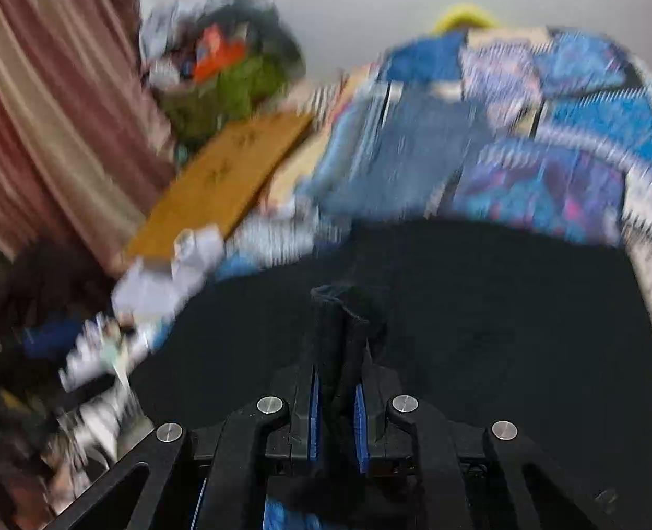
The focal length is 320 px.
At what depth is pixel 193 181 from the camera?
74.0 cm

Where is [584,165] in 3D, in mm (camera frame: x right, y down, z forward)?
(270, -105, 245)

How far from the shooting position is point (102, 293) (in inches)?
51.08

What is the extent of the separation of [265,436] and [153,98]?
197.2 cm

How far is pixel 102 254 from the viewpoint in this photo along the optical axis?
127.9 centimetres

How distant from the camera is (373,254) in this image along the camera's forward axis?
24.8 cm

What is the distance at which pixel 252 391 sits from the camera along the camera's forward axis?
0.651 feet

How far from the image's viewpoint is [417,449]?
0.065 m

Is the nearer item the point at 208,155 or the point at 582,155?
the point at 582,155

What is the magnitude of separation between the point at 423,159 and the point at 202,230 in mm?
409

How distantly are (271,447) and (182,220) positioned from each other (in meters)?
0.642

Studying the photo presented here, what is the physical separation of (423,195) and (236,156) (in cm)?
51.4

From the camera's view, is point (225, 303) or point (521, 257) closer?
point (521, 257)

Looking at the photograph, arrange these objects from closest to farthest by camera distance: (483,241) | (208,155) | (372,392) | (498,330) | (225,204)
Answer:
(372,392), (498,330), (483,241), (225,204), (208,155)

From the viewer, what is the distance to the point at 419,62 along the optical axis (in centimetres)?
58.1

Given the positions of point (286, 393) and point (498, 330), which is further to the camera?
point (498, 330)

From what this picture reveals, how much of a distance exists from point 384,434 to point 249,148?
76.5 cm

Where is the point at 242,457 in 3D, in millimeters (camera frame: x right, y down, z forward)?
(-19, 44, 64)

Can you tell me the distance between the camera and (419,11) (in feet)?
3.496

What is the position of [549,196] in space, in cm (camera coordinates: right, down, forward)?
(21.3, -6.5, 25.0)

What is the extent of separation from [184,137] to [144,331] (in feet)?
5.005

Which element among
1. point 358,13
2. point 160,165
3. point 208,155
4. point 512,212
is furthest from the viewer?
point 160,165

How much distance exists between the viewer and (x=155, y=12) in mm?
1242
